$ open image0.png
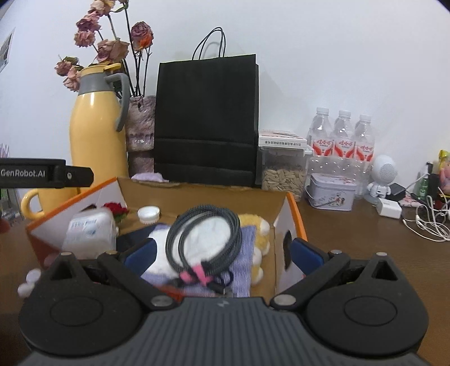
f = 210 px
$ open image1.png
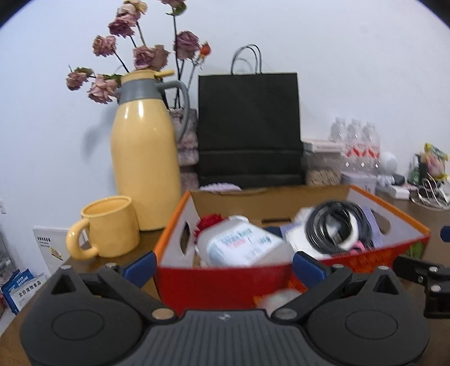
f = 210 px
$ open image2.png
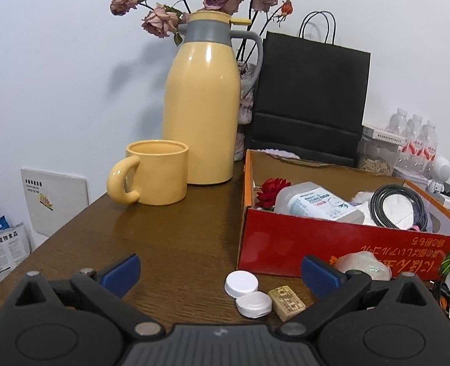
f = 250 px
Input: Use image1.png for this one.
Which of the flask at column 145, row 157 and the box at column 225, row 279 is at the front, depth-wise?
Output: The box
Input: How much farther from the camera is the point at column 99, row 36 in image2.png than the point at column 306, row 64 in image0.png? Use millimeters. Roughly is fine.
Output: 163 mm
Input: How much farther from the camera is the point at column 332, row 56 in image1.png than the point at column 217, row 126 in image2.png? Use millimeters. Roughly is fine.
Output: 73 mm
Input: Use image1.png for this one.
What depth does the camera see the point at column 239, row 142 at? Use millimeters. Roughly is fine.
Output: Approximately 492 mm
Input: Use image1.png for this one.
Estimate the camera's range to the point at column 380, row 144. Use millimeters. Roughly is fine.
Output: Approximately 563 mm
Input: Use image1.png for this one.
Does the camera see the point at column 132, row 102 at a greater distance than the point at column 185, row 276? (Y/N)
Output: Y
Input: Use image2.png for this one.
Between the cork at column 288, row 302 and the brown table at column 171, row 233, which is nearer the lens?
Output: The cork
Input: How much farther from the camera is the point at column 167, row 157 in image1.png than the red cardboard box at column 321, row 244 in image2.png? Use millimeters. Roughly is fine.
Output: 167 mm
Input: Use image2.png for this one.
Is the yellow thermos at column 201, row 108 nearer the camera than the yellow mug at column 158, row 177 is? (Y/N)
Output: N
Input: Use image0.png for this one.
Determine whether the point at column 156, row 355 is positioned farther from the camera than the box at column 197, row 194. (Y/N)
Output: N
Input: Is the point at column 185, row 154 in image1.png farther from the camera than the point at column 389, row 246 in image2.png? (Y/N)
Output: Y
